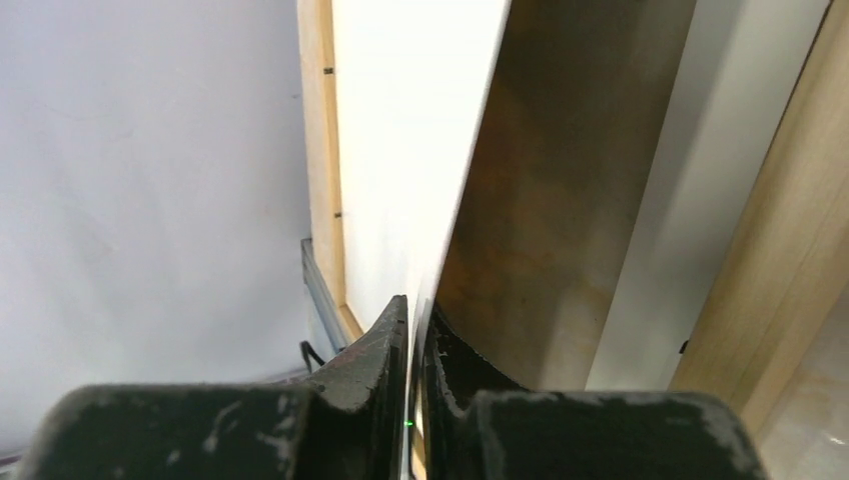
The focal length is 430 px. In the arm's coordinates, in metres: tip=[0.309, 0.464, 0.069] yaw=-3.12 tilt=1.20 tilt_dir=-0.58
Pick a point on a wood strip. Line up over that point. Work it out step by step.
Wood strip: pixel (782, 277)
Where the gripper would land: (530, 279)
Offset right in the picture ≈ 0.082 m
Offset up in the picture ≈ 0.031 m
Picture right, in the arm's axes = (cos(yaw), sin(yaw)) = (cos(-3.12), sin(-3.12)) = (-1.000, -0.022)
Picture up, in the arm's axes = (-sin(yaw), cos(yaw)) = (0.022, -1.000)
Move = offset right × picture right + offset up × picture up = 0.082 × (-1.000, -0.022) + 0.031 × (0.022, -1.000) = (-0.081, -0.033) m
New position = tip + move = (0.309, 0.464) + (-0.081, -0.033) = (0.228, 0.431) m
Distance to move = √((-0.081)² + (-0.033)²) = 0.087 m
Lined up already (within 0.02 m)? 0.087 ≥ 0.02, so no
